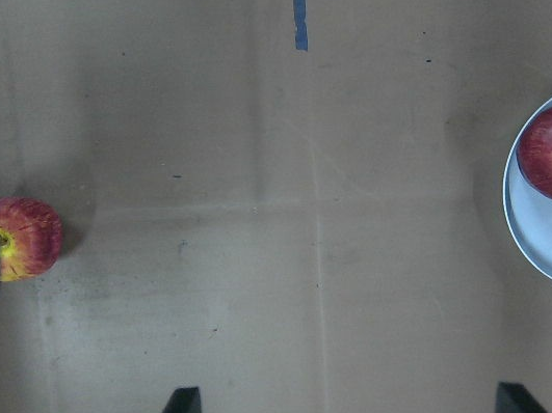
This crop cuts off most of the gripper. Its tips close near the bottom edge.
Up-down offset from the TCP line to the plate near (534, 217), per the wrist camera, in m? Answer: up 0.04m
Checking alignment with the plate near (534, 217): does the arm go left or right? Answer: right
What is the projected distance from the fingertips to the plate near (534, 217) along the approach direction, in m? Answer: roughly 0.27m
